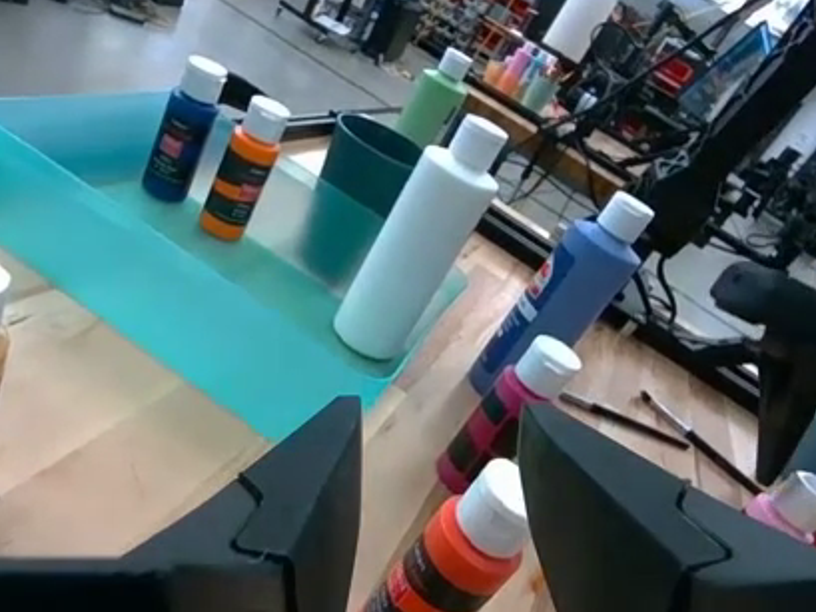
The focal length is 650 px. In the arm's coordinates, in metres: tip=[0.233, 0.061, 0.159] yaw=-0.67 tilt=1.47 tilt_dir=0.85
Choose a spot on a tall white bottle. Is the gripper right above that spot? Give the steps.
Tall white bottle: at (447, 194)
Going straight down, the gripper lands: below the picture
Gap right in the picture ≈ 0.038 m
Gap up in the picture ≈ 0.277 m
Picture right, in the arm's axes = (cos(yaw), sin(yaw)) = (cos(-0.67), sin(-0.67)) = (0.784, -0.621)
Picture up, in the arm's axes = (-sin(yaw), cos(yaw)) = (0.621, 0.784)
Move = gap right * picture right + gap up * picture up = 0.038 * (0.784, -0.621) + 0.277 * (0.621, 0.784) = (0.202, 0.194) m
New position = tip + move = (0.233, 0.061) + (0.202, 0.194) = (0.435, 0.255) m
Length of the move = sqrt(0.202^2 + 0.194^2) = 0.280 m
Lined up (within 0.02 m)? 0.280 >= 0.02, so no
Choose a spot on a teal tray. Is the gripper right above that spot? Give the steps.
Teal tray: at (222, 306)
Going straight down, the gripper lands: below the picture
Gap right in the picture ≈ -0.048 m
Gap up in the picture ≈ 0.192 m
Picture right, in the arm's axes = (cos(yaw), sin(yaw)) = (cos(-0.67), sin(-0.67)) = (0.784, -0.621)
Picture up, in the arm's axes = (-sin(yaw), cos(yaw)) = (0.621, 0.784)
Move = gap right * picture right + gap up * picture up = -0.048 * (0.784, -0.621) + 0.192 * (0.621, 0.784) = (0.082, 0.180) m
New position = tip + move = (0.233, 0.061) + (0.082, 0.180) = (0.315, 0.241) m
Length of the move = sqrt(0.082^2 + 0.180^2) = 0.198 m
Lined up (within 0.02 m)? 0.198 >= 0.02, so no
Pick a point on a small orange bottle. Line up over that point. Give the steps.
Small orange bottle: at (252, 150)
Going straight down, the gripper lands: below the picture
Gap right in the picture ≈ -0.077 m
Gap up in the picture ≈ 0.357 m
Picture right, in the arm's axes = (cos(yaw), sin(yaw)) = (cos(-0.67), sin(-0.67)) = (0.784, -0.621)
Picture up, in the arm's axes = (-sin(yaw), cos(yaw)) = (0.621, 0.784)
Move = gap right * picture right + gap up * picture up = -0.077 * (0.784, -0.621) + 0.357 * (0.621, 0.784) = (0.161, 0.328) m
New position = tip + move = (0.233, 0.061) + (0.161, 0.328) = (0.394, 0.389) m
Length of the move = sqrt(0.161^2 + 0.328^2) = 0.365 m
Lined up before the move (within 0.02 m)? 0.365 >= 0.02, so no
